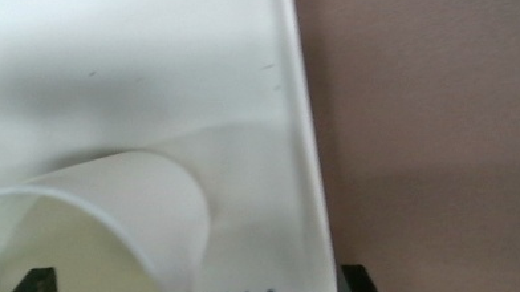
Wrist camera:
side shift to align with the cup seen at column 120, row 222 (centimetres; count right as positive) = -1.9
tool-frame up/down offset to the cup seen at column 120, row 222 (centimetres; positive means up) = +2.8
gap fingertips the tray seen at column 100, row 12 (centimetres) = 11.1
the cup seen at column 120, row 222 depth value (centimetres) = 13.7
